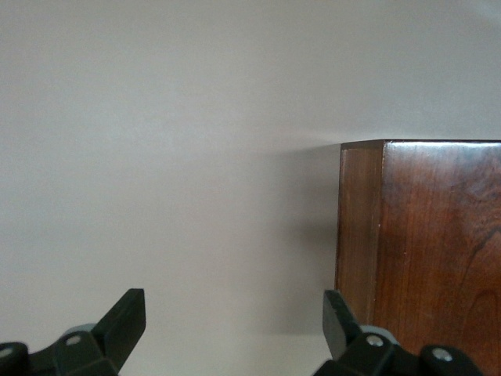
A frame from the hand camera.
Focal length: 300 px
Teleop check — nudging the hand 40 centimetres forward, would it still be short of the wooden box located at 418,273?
no
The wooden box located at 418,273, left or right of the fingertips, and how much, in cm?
23.5 right
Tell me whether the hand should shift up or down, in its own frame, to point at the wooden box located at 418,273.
down
